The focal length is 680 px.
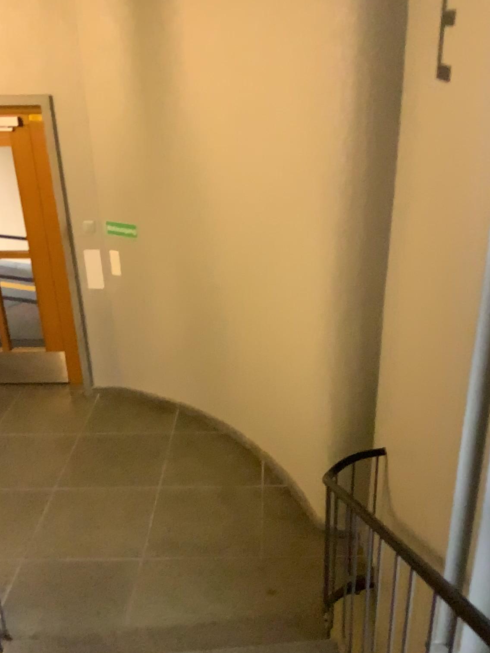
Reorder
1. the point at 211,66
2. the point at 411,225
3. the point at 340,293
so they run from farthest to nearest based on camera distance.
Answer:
the point at 211,66 → the point at 340,293 → the point at 411,225

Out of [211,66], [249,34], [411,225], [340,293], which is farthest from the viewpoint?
[211,66]

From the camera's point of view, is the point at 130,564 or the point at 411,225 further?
the point at 130,564

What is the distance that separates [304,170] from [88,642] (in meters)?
2.67

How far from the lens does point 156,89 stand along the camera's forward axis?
4.69 metres

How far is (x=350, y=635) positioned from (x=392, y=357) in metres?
1.26

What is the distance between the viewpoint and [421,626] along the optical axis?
7.17 ft

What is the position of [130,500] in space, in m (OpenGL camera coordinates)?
(-0.78, -1.18, -4.64)

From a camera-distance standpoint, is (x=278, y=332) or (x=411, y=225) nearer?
(x=411, y=225)

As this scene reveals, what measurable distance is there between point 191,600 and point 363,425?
1.36 meters

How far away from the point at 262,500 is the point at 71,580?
1.33m

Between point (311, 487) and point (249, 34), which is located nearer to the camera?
point (249, 34)

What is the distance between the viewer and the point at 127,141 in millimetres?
4993

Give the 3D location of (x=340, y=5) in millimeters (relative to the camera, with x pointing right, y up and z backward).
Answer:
(432, 1452, -3086)

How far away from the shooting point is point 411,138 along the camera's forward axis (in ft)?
9.18

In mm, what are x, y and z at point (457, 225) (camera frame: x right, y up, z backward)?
(698, 333, -2229)

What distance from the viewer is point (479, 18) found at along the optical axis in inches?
76.0

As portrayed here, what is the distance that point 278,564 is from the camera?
405cm

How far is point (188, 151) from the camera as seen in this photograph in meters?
4.67

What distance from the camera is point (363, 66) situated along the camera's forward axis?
3.15 m

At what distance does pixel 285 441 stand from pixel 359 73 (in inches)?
97.4

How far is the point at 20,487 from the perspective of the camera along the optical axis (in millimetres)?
4780

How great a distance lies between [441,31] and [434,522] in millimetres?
1772
